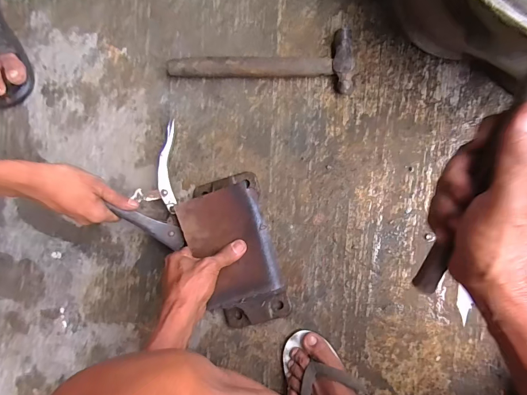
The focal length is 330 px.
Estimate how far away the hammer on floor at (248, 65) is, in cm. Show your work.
Opposite edges: (167, 62), (355, 62)
Real size ≈ 29.0 cm
Apparent size = 355 - 167 = 188 px
Depth = focal length · real size / apparent size = 330 · 29.0 / 188 = 50.9 cm
